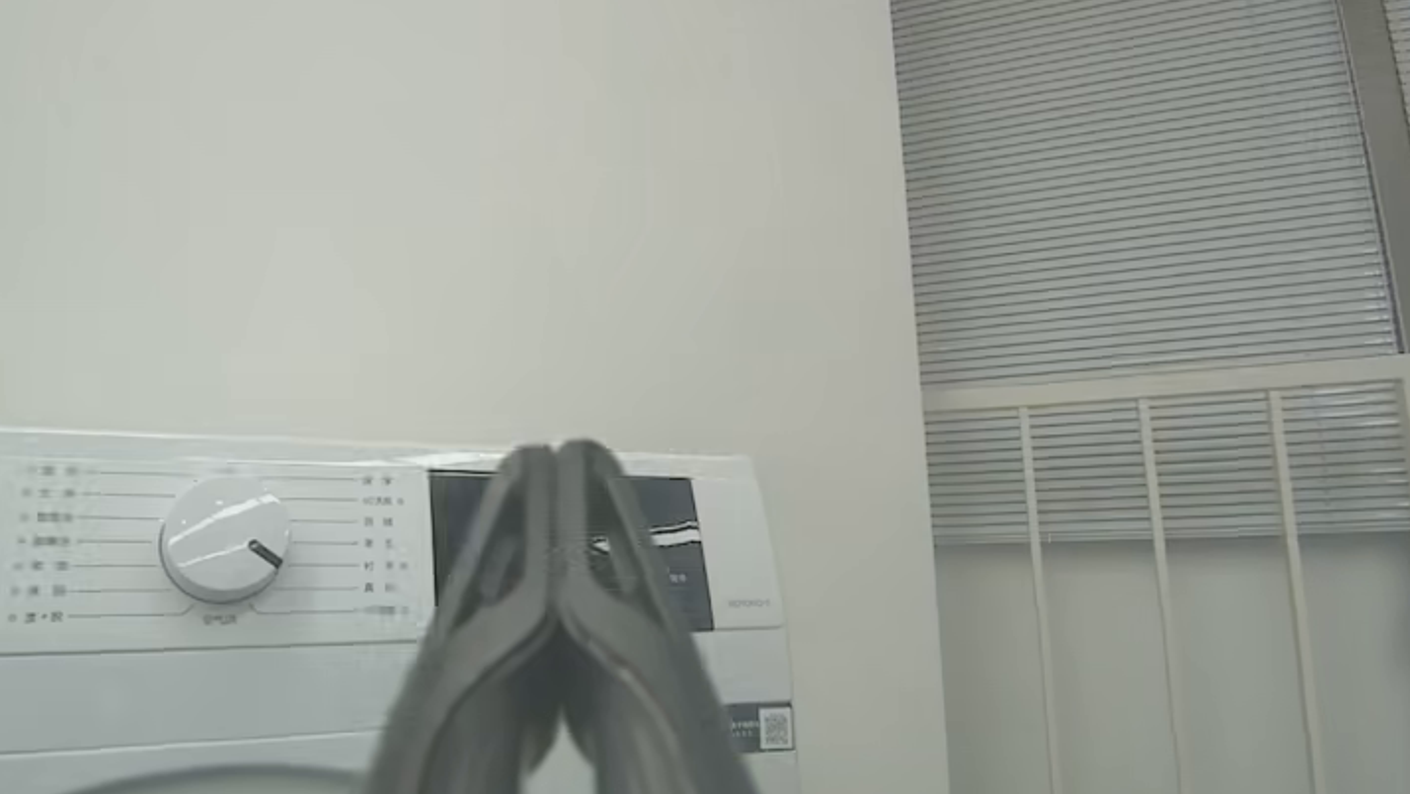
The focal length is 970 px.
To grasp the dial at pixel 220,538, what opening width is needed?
~5.6 centimeters
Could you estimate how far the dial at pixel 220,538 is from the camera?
~43.2 centimeters
